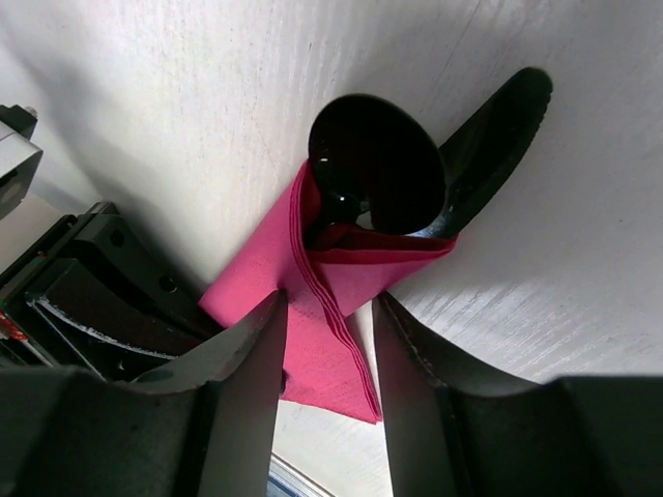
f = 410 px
Which is nearer to the camera, would you say: pixel (62, 205) or pixel (471, 96)? pixel (471, 96)
How distant is pixel (62, 205) from pixel (34, 155), in m? about 0.103 m
Distance from pixel (42, 77) to pixel (48, 49), in m? about 0.018 m
I want the depth gap: how far behind pixel (340, 98) is pixel (48, 49), in m? about 0.066 m
What distance separates pixel (34, 155) from the camera, in m? about 0.153 m
For pixel (451, 112) and pixel (42, 77), which is farther from the camera? pixel (42, 77)
Estimate how far pixel (471, 96) lies from pixel (340, 98) in the physical scene. (in m) about 0.032 m
